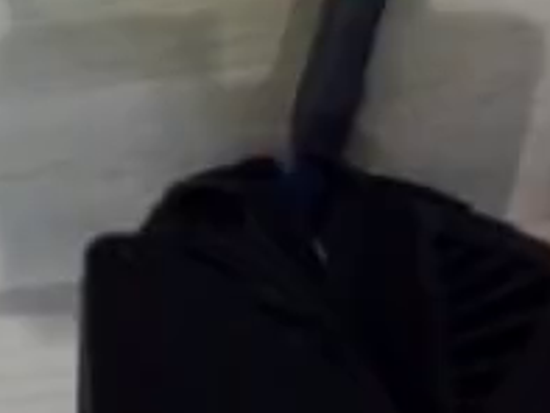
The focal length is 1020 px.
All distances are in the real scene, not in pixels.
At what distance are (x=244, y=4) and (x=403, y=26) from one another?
0.03 meters

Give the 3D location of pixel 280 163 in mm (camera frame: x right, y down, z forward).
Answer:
(1, -9, 215)

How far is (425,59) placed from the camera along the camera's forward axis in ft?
0.68

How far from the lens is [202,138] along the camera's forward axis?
0.673 feet

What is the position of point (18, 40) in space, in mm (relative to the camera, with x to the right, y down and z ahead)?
(-48, -31, 185)

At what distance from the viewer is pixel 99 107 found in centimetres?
19.6

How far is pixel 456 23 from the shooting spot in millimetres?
204

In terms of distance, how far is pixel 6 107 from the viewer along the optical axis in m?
0.19

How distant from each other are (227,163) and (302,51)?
0.03 m

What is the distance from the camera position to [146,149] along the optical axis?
204 mm

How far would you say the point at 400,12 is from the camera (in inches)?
7.87

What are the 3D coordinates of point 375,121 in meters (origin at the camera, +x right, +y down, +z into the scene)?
(0.019, -0.017, 0.212)

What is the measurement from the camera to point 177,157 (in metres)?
0.21

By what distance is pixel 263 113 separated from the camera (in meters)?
0.21
